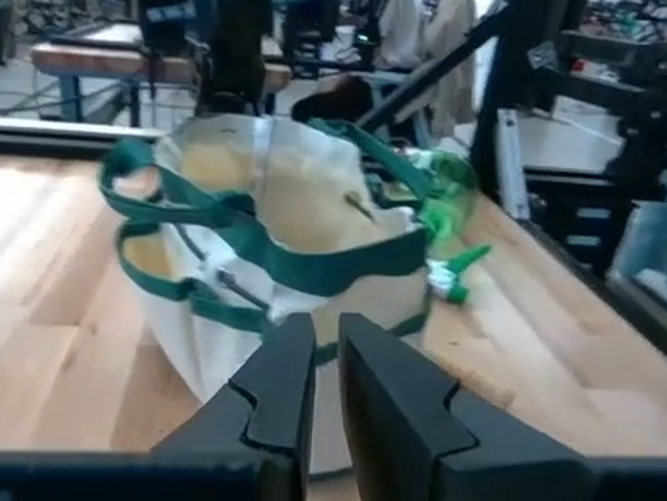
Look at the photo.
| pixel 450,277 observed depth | 20.2 in. |
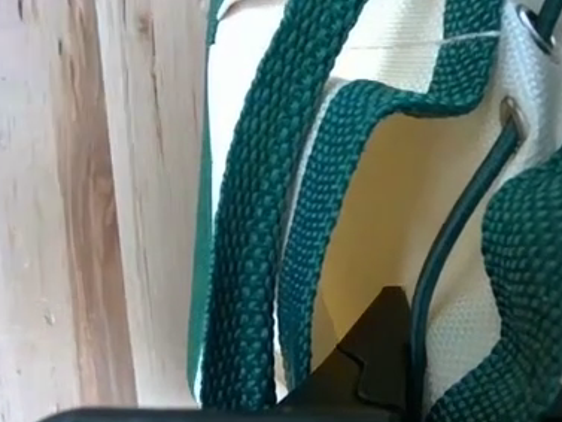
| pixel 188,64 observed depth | 7.7 in. |
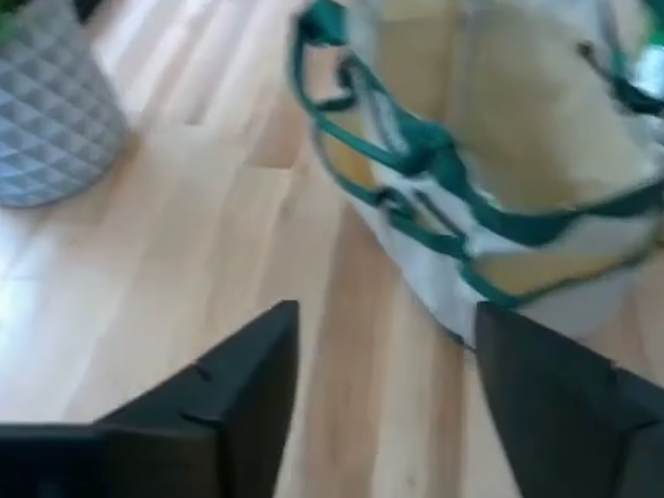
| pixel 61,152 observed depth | 14.5 in. |
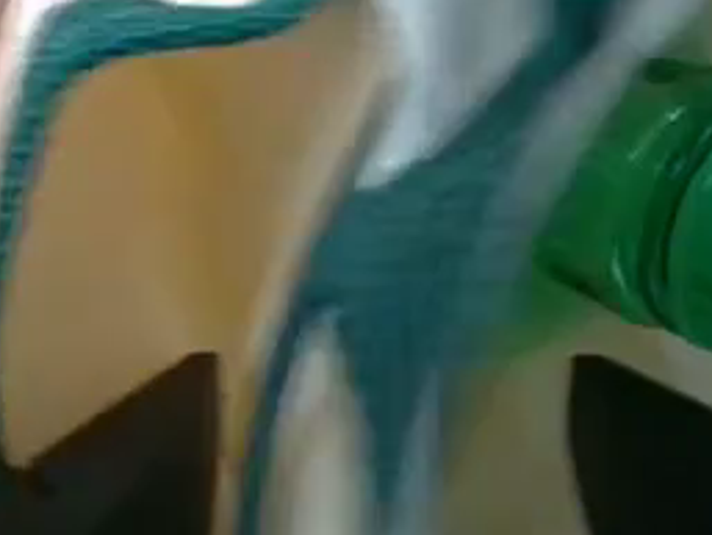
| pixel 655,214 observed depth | 3.8 in. |
